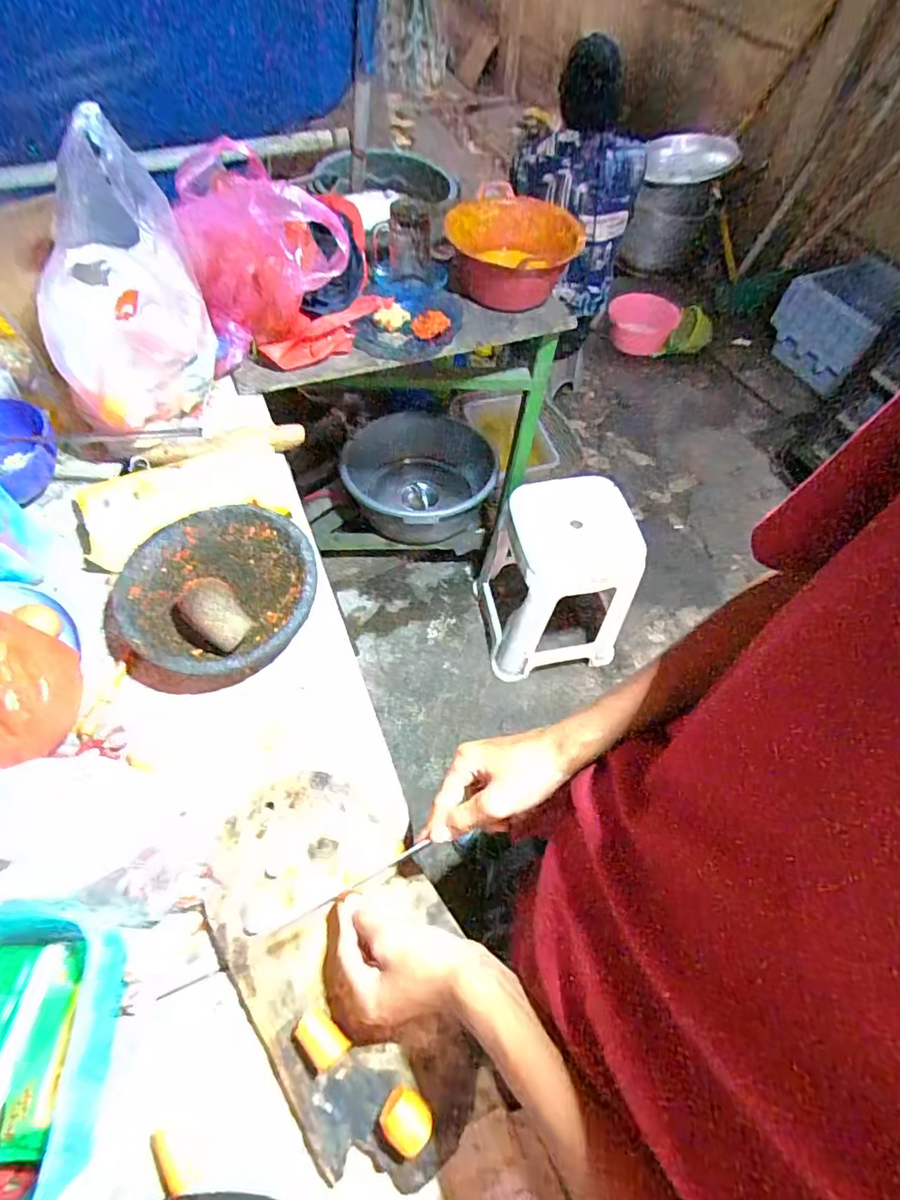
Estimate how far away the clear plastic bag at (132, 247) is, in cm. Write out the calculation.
Edge pixels: (74, 108), (183, 416)
Real size ≈ 38.3 cm
Apparent size = √((183 - 74)² + (416 - 108)²) = 327 px
Focal length ≈ 550 px
Distance from the camera = focal length × real size / apparent size = 550 × 38.3 / 327 = 64.4 cm
